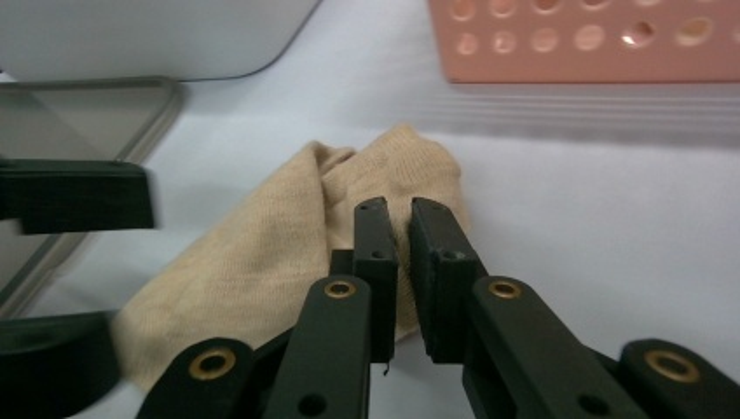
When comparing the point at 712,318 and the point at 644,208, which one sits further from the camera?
the point at 644,208

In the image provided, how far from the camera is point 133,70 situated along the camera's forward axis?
264 mm

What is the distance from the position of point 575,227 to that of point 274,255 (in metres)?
0.093

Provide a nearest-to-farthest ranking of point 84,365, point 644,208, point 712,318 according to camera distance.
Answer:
point 84,365 < point 712,318 < point 644,208

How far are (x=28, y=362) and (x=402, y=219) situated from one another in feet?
0.262

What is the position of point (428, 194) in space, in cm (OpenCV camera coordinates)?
(1.6, -0.4, 10.3)

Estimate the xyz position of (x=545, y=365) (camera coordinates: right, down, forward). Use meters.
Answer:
(0.024, 0.021, 0.051)

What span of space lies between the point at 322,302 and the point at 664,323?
0.093 meters

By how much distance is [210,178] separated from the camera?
0.621 ft

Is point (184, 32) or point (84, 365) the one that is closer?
point (84, 365)

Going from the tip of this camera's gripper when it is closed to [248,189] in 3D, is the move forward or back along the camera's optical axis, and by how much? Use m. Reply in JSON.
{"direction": "forward", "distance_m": 0.064}

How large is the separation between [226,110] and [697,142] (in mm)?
220

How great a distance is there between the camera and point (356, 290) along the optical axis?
2.61 inches

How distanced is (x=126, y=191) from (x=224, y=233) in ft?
0.118

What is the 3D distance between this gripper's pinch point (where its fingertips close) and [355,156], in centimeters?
3.0

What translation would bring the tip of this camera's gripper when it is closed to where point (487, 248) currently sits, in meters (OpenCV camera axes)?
(0.030, 0.006, 0.013)

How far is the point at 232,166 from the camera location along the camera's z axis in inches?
7.50

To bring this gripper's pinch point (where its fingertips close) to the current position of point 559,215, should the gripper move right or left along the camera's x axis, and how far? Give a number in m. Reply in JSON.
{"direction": "right", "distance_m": 0.054}

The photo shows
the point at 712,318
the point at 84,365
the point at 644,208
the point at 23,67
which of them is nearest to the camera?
the point at 84,365

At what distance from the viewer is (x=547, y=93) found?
158 millimetres

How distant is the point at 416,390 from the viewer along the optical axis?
4.19 inches

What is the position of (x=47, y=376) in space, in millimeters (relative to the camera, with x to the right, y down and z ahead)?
(-59, 31, 69)

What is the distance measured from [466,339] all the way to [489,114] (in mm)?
115

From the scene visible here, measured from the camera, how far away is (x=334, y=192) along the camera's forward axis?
4.65 inches

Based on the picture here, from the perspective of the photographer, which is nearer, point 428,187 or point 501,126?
point 428,187

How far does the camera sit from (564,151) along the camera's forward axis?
0.456 feet

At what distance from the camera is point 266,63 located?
23.6cm
